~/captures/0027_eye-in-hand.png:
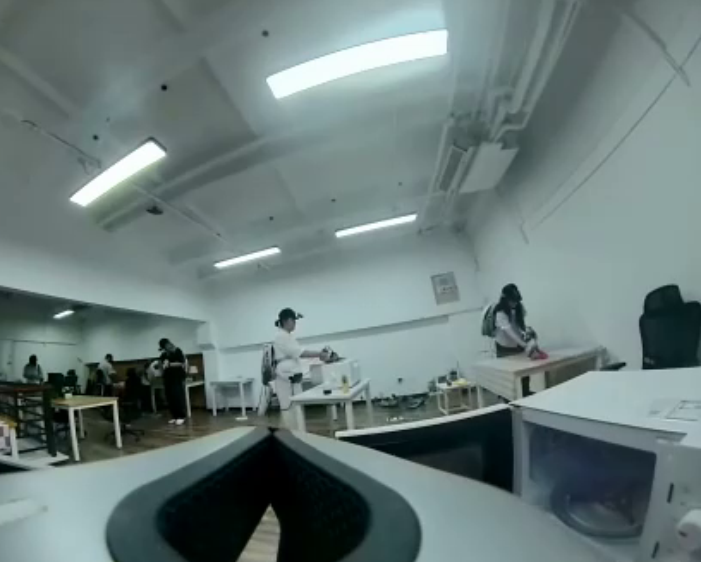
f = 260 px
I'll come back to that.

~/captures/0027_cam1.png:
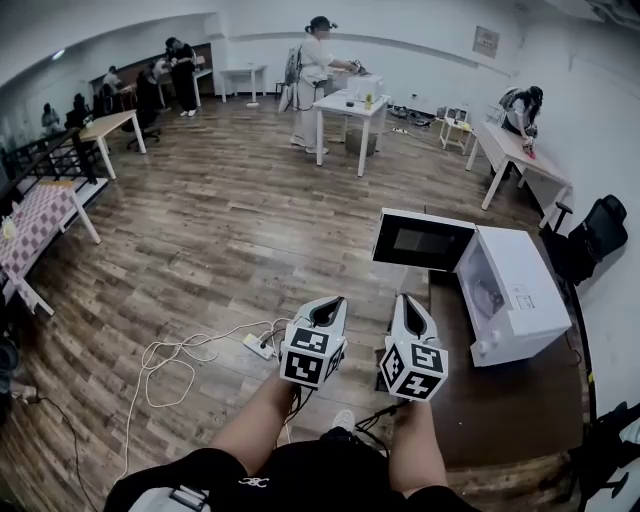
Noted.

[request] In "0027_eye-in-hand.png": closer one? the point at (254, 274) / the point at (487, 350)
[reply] The point at (487, 350).
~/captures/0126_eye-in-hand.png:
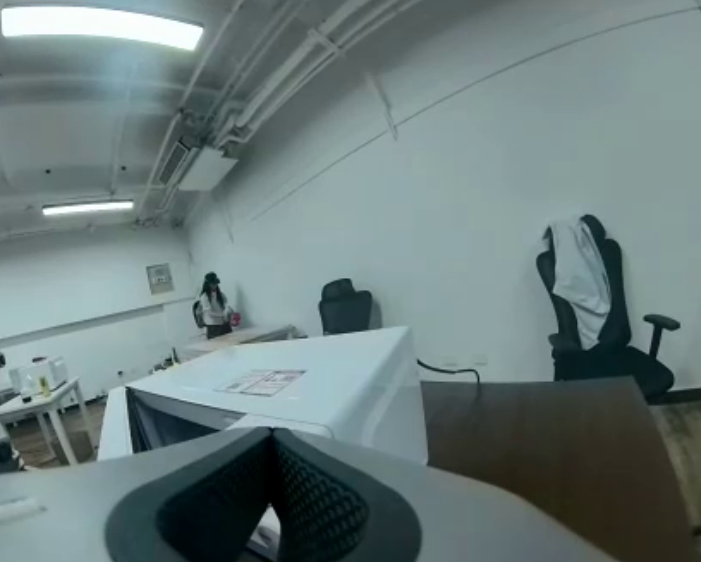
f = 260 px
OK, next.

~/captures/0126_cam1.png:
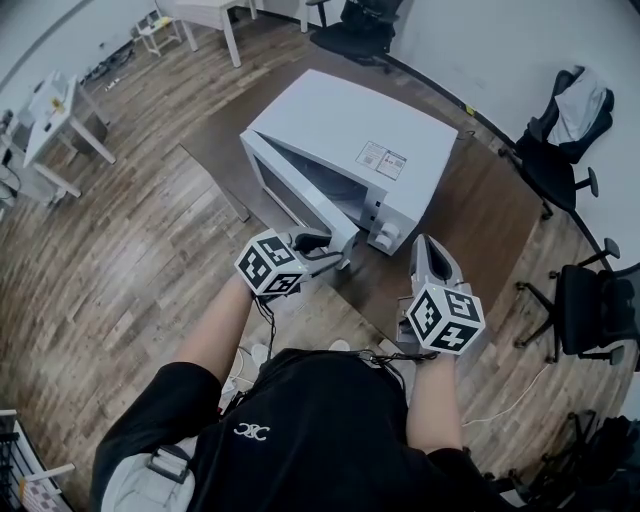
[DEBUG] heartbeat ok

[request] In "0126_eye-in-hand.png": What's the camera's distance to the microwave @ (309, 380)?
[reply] Approx. 0.8 feet.
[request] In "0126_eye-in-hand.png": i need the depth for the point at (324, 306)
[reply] Approx. 7.5 feet.
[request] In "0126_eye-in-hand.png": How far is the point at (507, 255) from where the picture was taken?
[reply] Approx. 5.4 feet.
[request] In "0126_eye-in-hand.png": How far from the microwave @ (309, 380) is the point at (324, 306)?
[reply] Approx. 6.8 feet.
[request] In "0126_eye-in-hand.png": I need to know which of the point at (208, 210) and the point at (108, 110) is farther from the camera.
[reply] The point at (208, 210).
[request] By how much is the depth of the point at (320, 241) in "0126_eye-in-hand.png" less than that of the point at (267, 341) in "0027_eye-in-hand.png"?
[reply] 8.4 feet.
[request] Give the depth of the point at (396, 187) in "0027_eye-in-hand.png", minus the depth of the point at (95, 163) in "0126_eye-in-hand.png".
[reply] 6.3 feet.
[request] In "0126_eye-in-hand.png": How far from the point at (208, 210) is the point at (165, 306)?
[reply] Approx. 6.5 feet.
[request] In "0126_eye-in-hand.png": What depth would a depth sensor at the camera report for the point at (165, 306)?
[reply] Approx. 13.0 feet.
